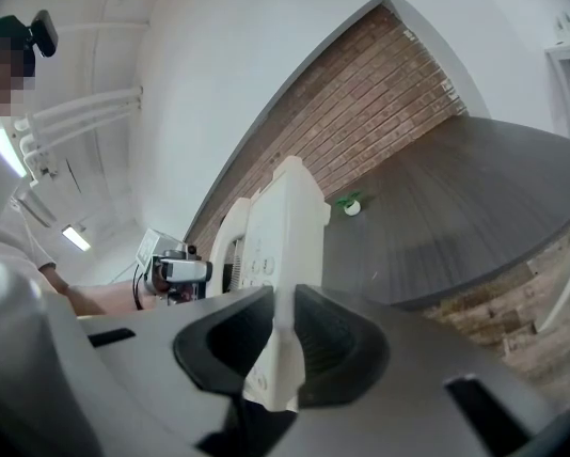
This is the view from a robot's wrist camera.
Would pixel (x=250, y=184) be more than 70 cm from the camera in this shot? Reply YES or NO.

YES.

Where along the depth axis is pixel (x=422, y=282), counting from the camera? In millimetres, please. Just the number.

239

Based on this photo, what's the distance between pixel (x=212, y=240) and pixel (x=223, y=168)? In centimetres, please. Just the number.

135

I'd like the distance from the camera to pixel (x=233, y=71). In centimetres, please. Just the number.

64

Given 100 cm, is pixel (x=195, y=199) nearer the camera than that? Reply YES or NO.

NO.

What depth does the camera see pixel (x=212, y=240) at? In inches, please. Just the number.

86

